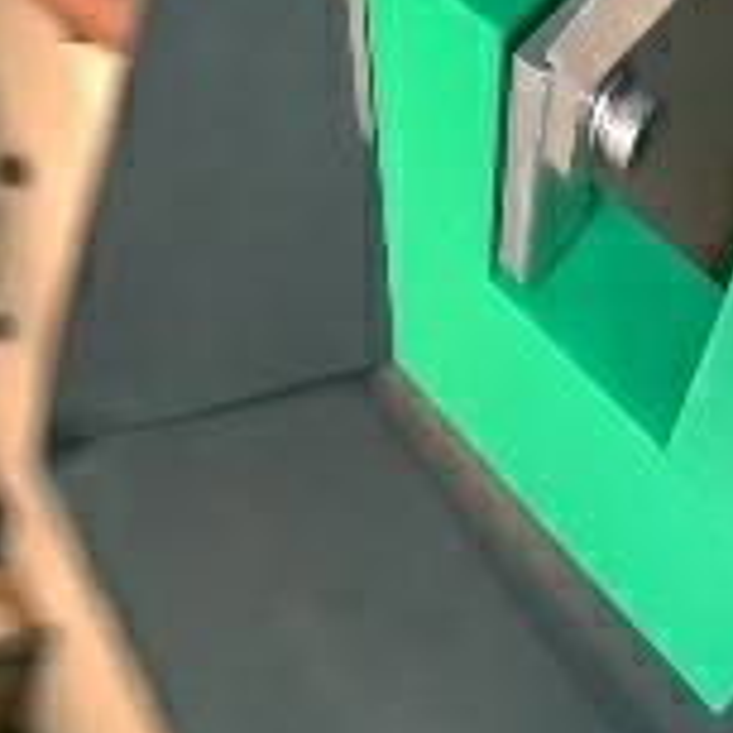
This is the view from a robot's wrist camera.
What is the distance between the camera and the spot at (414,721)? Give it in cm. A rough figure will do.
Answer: approx. 44 centimeters
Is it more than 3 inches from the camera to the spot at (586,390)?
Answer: yep
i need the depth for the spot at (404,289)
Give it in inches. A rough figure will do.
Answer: approx. 7 inches
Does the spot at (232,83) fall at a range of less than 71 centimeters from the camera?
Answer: yep
